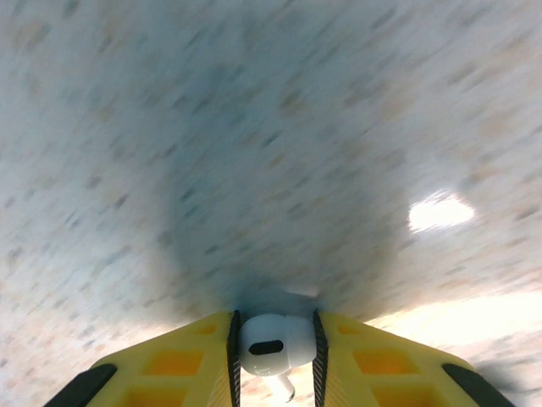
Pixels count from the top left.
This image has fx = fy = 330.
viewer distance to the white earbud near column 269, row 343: 3.2in.
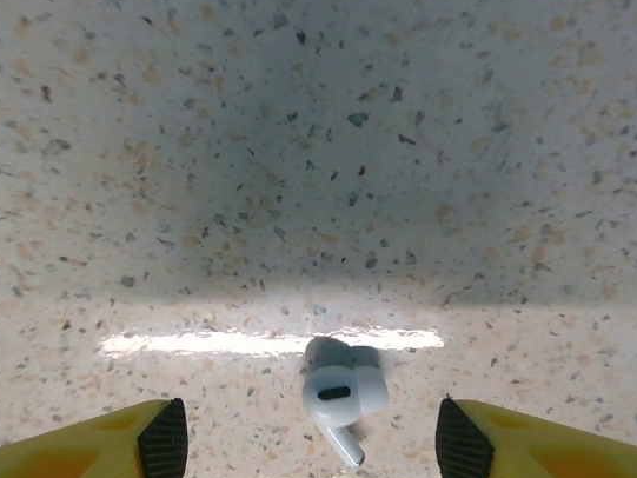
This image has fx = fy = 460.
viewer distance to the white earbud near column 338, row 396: 4.5in.
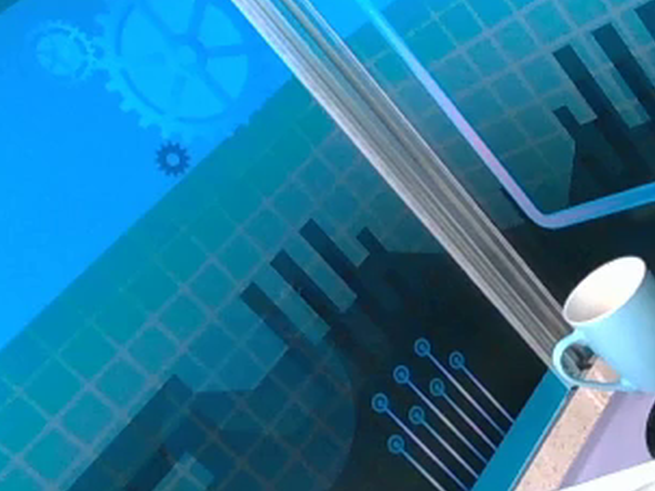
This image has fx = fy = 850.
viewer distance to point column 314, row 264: 31.8in.
